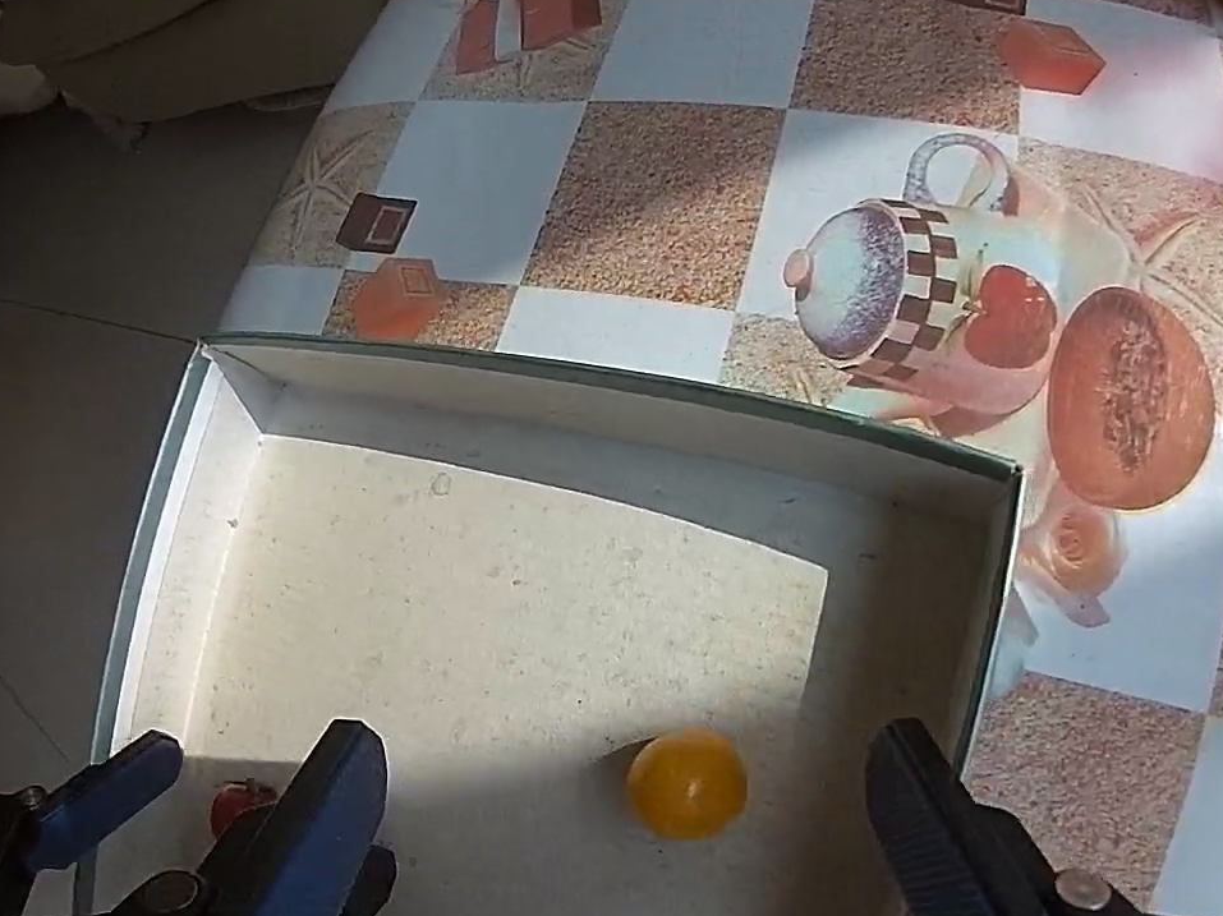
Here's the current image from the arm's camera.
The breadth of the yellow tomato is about 2.4 cm.
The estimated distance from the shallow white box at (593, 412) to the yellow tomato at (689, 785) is 8.2 cm.
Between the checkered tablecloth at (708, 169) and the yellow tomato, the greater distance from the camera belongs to the checkered tablecloth.
